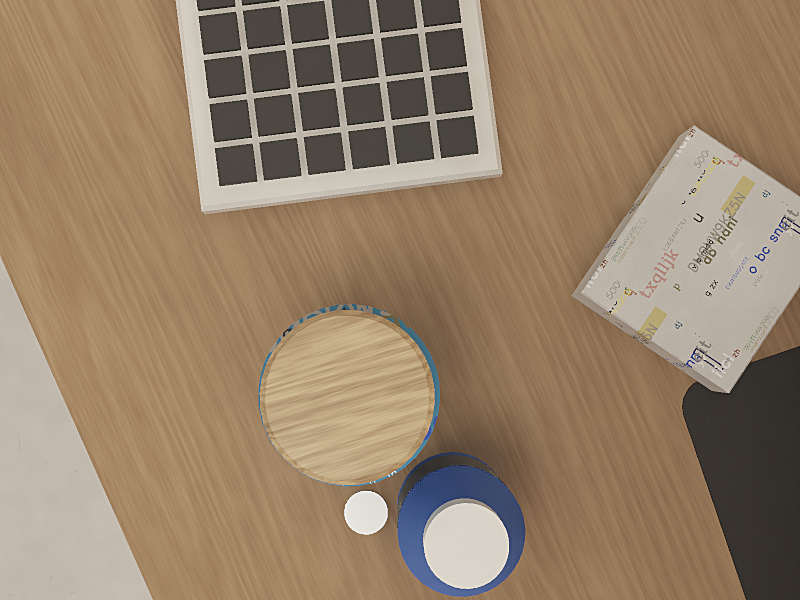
Along the viewing direction, how far away is the coin near x=366, y=512?
=> 512 mm
Of the two, pixel x=350, y=356 and the box near x=701, y=261, which one is farther back?
=> The box near x=701, y=261
700 mm — is the bottle near x=458, y=525 closer than that to the camera?
=> Yes
Is pixel x=278, y=464 more than 200 mm from where the picture was taken?
=> Yes
